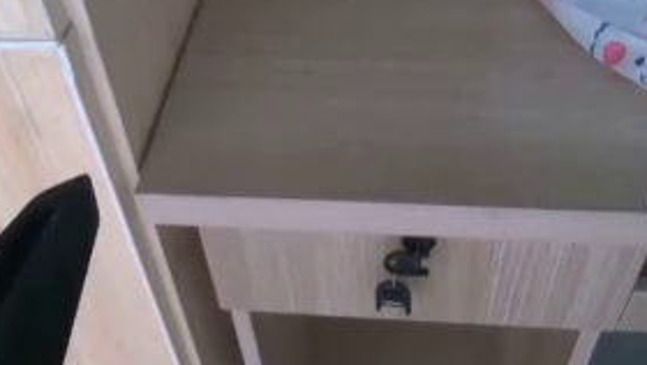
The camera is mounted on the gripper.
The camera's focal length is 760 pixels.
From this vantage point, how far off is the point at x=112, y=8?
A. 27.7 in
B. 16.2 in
B.
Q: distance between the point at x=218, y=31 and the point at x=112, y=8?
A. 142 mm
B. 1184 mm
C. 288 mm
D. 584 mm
A.
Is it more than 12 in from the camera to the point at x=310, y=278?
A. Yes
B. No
A.
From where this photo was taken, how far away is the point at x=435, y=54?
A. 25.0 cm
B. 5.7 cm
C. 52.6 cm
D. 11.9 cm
C.
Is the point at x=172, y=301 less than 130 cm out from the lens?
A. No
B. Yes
B.
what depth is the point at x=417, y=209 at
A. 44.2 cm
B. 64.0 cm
A.
